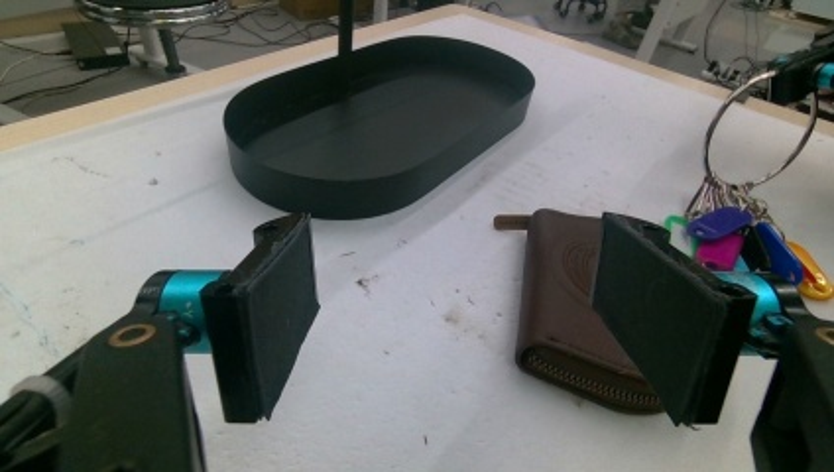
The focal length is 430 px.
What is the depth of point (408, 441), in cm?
17.2
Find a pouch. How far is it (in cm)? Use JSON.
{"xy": [565, 295], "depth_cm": 20.3}
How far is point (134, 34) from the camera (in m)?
1.810
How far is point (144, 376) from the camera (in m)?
0.057
